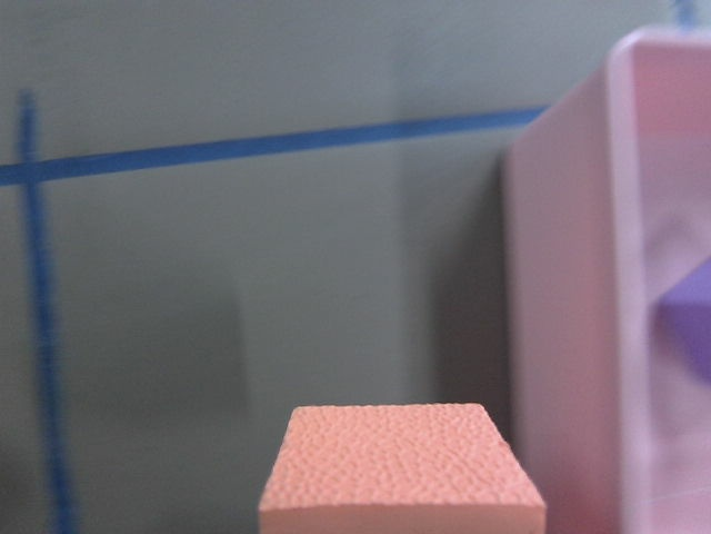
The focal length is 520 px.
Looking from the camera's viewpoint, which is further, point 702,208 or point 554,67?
point 554,67

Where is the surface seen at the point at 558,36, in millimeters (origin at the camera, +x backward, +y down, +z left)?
(-338, -153, -133)

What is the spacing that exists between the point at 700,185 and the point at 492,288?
13.3 cm

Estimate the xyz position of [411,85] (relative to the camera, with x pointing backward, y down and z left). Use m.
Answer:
(-0.310, -0.111, -0.034)

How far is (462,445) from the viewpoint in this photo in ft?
0.36

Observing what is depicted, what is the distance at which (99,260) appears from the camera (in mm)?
263

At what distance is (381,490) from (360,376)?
7.76 inches

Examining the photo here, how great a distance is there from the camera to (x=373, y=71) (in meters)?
0.31

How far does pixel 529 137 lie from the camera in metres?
0.28

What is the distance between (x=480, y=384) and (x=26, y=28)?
1.014ft

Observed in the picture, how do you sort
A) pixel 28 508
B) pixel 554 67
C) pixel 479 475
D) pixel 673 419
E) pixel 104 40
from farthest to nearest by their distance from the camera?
pixel 554 67
pixel 673 419
pixel 104 40
pixel 28 508
pixel 479 475

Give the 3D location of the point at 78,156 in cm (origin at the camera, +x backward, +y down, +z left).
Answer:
(-26.3, -5.8, 14.2)

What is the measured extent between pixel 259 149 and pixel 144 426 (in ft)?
0.52

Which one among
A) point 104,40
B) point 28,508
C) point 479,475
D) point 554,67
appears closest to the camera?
point 479,475

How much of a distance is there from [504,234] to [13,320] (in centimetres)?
26.8

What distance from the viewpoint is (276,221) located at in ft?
0.94

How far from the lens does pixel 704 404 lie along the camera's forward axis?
0.30 meters

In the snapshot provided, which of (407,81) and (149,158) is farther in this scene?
(407,81)

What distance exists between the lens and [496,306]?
0.30 m

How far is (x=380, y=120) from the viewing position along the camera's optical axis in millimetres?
304

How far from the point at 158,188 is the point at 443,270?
0.16 metres

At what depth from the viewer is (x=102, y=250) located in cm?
26.4

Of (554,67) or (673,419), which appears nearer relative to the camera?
(673,419)
